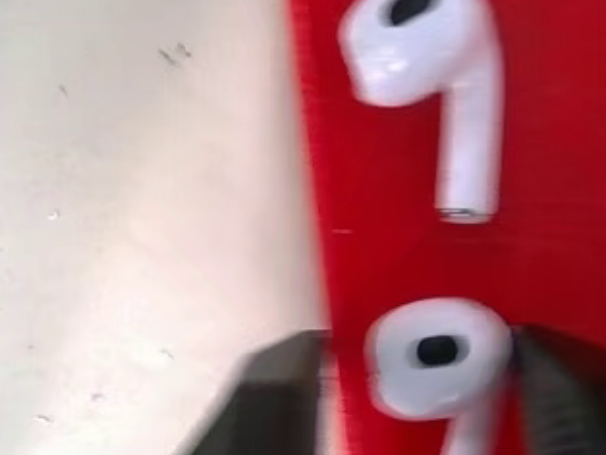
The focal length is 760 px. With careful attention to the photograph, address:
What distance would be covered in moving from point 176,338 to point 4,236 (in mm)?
30

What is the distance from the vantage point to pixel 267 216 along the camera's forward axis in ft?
0.373

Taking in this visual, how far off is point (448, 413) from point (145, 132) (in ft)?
0.195

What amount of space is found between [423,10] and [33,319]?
0.240ft

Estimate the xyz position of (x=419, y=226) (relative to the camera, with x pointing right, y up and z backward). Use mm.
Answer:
(17, 0, -111)

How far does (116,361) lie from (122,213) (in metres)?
0.023

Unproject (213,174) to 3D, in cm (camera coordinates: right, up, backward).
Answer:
(-1.3, 0.8, -11.4)

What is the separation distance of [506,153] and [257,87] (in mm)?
37

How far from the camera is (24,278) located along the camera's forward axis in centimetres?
11.9

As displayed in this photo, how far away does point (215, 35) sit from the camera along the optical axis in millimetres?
112

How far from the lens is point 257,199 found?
0.114m

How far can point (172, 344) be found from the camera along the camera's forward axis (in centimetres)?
11.8

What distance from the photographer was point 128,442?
12.0 centimetres

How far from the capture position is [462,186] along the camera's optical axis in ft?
0.342

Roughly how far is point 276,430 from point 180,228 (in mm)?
49

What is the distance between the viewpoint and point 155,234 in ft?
0.383

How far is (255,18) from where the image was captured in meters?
0.110

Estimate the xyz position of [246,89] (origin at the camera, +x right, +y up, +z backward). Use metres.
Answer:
(-0.008, 0.020, -0.112)
